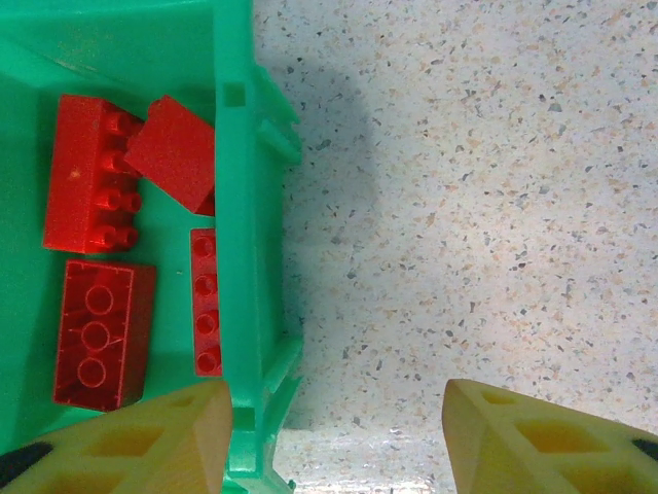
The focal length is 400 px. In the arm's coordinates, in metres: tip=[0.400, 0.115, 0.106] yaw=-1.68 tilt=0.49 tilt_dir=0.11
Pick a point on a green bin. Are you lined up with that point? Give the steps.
Green bin: pixel (236, 185)
Where the gripper would land: (359, 330)
Gap right in the picture ≈ -0.027 m
Gap up in the picture ≈ 0.052 m
Picture right, in the arm's axes = (cos(yaw), sin(yaw)) = (cos(-1.68), sin(-1.68)) = (-0.109, -0.994)
Picture up, in the arm's axes = (-sin(yaw), cos(yaw)) = (0.994, -0.109)
Move = gap right · picture right + gap up · picture up = -0.027 · (-0.109, -0.994) + 0.052 · (0.994, -0.109) = (0.055, 0.021) m
Goal = tip + move = (0.400, 0.115) + (0.055, 0.021) = (0.455, 0.136) m
Length of the move = √(0.055² + 0.021²) = 0.059 m
Lined up (within 0.02 m)? 0.059 ≥ 0.02, so no
